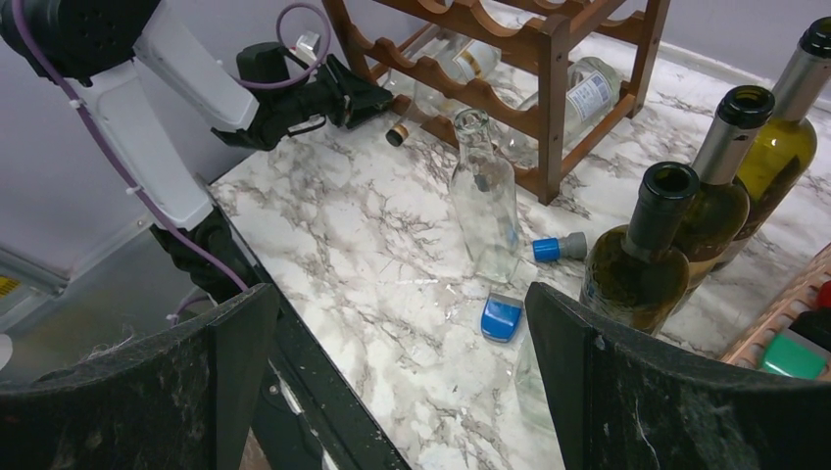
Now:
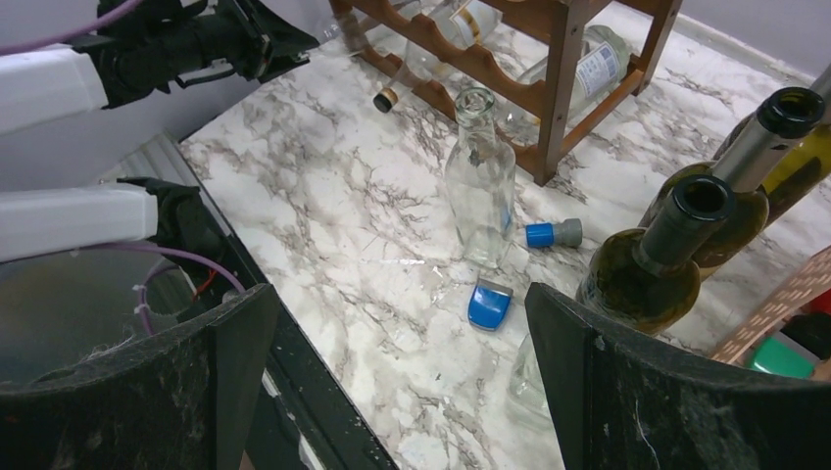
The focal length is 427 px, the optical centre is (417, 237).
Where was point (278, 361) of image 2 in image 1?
[301, 380]
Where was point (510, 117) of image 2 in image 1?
[512, 142]
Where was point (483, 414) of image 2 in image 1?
[500, 423]
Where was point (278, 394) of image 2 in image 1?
[302, 411]
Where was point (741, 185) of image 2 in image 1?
[717, 178]
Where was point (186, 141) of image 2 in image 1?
[216, 183]
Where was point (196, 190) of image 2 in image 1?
[225, 223]
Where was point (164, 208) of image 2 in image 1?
[197, 237]
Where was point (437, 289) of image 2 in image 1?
[451, 305]
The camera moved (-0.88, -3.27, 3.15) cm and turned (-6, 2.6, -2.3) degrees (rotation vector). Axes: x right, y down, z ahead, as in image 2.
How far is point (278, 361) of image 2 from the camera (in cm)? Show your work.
Match in image 1: (301, 380)
Lens distortion: small
With the camera's turn undone = (301, 380) rotated by (6, -2.6, 2.3) degrees = (279, 328)
Disparity in y = 328 - 361 = -33 px
Pixels from centre = 328 - 237 = 91 px
Depth = (focal length * move down - pixels from centre * move ahead) / disparity = (427 * (-3.27) - 91 * 3.15) / (-33) = (-1396.29 - 286.65) / (-33) = -1682.94 / (-33) = 51.0 cm
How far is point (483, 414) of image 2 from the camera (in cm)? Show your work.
Match in image 1: (500, 423)
Lens distortion: small
With the camera's turn undone = (500, 423) rotated by (6, -2.6, 2.3) degrees = (471, 373)
Disparity in y = 373 - 414 = -41 px
Pixels from centre = 373 - 237 = 136 px
Depth = (focal length * move down - pixels from centre * move ahead) / disparity = (427 * (-3.27) - 136 * 3.15) / (-41) = (-1396.29 - 428.4) / (-41) = -1824.69 / (-41) = 44.5 cm
